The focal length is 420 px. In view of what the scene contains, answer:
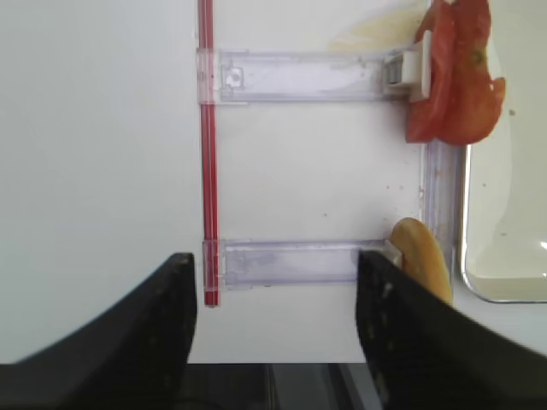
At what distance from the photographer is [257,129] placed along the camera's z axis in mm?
312

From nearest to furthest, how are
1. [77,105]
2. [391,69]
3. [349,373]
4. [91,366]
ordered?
[91,366] → [391,69] → [77,105] → [349,373]

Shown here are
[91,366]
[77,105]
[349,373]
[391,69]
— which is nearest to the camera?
[91,366]

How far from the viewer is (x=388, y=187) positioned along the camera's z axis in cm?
32.0

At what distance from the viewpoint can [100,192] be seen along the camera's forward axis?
31.8 cm

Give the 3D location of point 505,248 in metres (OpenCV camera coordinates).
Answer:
(0.178, 0.048, 0.325)

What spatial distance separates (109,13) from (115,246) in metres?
0.171

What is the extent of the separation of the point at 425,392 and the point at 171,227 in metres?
0.271

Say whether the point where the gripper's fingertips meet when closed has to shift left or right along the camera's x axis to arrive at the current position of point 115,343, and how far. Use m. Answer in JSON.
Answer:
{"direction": "left", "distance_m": 0.028}

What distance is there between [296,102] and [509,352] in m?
0.258

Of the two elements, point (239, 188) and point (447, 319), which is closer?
point (447, 319)

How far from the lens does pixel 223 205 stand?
12.59 inches

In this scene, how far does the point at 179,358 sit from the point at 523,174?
0.303m

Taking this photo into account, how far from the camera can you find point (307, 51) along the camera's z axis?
30.4cm

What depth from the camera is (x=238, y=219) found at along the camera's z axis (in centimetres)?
32.2

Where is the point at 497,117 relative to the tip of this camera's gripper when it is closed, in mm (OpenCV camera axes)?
(128, -67, 124)

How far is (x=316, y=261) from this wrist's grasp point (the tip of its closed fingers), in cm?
21.0

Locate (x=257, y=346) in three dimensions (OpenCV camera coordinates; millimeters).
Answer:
(-13, 128, 335)

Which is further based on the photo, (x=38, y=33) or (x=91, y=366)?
(x=38, y=33)

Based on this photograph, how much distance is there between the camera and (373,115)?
1.022 feet

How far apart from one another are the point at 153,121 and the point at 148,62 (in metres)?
0.042

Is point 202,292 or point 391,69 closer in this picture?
point 391,69

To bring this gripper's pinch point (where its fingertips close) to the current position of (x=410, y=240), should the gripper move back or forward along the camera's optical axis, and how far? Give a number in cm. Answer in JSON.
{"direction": "forward", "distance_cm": 14.0}

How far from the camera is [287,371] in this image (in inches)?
14.85

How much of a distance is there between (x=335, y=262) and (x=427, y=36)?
0.173m

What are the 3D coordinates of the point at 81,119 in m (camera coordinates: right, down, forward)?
(-0.142, -0.049, 0.310)

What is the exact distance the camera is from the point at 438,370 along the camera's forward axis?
6.7cm
